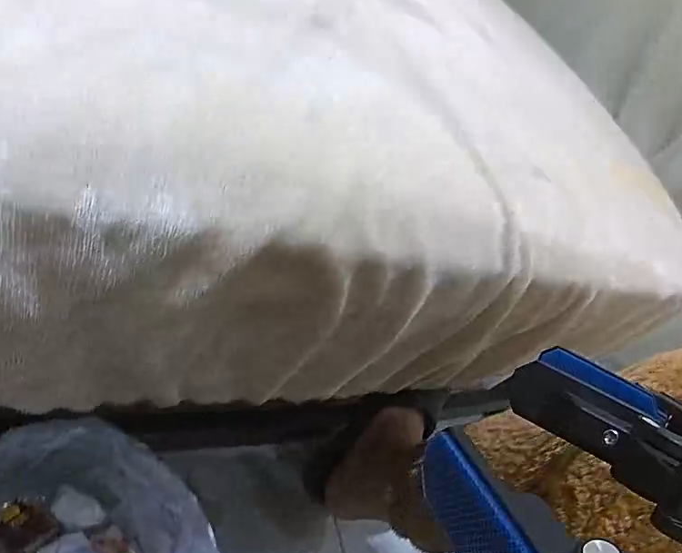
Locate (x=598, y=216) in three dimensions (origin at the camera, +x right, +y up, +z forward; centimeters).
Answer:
(22.5, 5.0, 44.8)

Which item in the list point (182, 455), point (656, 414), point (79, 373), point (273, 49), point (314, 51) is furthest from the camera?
point (182, 455)

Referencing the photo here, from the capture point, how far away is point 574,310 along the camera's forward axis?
428mm

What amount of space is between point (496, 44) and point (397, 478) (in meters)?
0.499

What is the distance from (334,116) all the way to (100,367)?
0.159 metres

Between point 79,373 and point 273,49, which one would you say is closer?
point 79,373

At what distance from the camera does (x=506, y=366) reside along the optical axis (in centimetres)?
47.6

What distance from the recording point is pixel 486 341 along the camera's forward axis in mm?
400

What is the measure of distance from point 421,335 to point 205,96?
7.66 inches

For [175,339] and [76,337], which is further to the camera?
[175,339]

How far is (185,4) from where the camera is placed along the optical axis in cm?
24.0

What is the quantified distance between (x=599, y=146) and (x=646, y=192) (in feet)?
0.372

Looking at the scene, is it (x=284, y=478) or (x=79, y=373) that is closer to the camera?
(x=79, y=373)

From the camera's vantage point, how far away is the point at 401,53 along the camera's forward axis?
1.179 ft

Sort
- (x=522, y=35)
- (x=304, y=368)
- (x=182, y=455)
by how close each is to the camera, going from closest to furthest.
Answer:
(x=304, y=368), (x=182, y=455), (x=522, y=35)

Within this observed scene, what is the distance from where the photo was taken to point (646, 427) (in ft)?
0.479

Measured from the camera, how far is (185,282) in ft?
0.677

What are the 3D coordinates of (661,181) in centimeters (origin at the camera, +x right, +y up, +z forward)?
(85.5, 24.2, 128.7)

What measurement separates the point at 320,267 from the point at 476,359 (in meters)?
0.242

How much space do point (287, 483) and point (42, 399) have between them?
489 mm

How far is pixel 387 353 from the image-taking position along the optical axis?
346mm

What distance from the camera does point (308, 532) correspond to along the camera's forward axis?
0.657m

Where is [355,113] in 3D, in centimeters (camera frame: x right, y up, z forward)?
(0.9, 8.0, 27.1)
